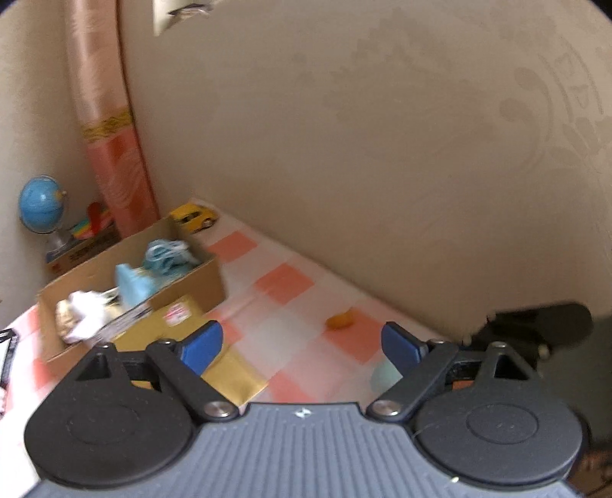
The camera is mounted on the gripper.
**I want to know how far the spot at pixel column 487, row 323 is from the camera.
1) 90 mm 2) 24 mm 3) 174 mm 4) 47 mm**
3

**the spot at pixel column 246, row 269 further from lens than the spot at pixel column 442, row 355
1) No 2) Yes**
2

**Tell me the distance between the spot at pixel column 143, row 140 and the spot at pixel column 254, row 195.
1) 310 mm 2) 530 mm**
2

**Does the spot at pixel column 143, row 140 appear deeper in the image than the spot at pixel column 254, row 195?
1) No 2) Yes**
2

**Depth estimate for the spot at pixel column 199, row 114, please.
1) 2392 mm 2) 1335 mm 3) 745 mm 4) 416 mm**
4

